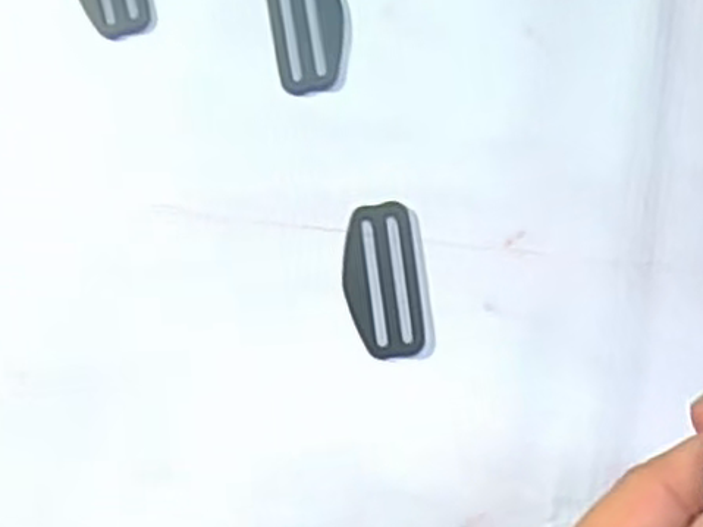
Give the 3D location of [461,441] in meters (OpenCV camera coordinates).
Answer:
(0.042, 0.068, 0.382)

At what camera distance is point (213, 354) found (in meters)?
0.399

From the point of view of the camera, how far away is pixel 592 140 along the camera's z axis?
383mm

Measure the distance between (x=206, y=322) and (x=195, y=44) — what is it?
0.113 meters

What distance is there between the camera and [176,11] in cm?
41.2

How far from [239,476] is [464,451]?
0.089 m

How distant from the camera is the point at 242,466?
15.44 inches

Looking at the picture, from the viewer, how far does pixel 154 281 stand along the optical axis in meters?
0.406

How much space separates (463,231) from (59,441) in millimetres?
186

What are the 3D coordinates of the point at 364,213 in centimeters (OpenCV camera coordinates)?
(0.5, -2.0, 39.4)

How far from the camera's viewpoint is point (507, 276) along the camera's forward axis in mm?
385

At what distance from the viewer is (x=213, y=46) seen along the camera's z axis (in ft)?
1.337

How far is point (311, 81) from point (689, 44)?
146 millimetres

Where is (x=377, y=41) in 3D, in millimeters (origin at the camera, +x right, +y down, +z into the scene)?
(11, -88, 398)

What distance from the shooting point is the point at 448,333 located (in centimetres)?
38.6

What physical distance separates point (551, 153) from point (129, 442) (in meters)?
0.204

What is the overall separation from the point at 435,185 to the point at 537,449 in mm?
109

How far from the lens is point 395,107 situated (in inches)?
15.59
